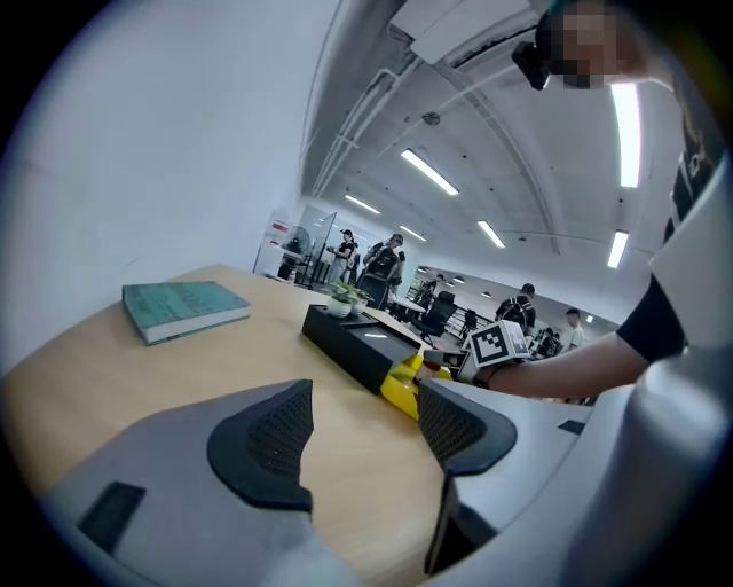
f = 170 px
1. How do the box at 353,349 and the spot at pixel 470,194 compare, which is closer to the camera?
The box at 353,349 sits closer.
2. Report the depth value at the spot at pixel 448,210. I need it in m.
Its depth is about 4.609 m.
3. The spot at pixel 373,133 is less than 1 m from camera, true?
Nope.
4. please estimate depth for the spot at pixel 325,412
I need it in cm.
It's 22.6 cm away.
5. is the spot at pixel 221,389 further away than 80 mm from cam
Yep.
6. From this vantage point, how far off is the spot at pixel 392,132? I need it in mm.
I'd say 2611 mm.
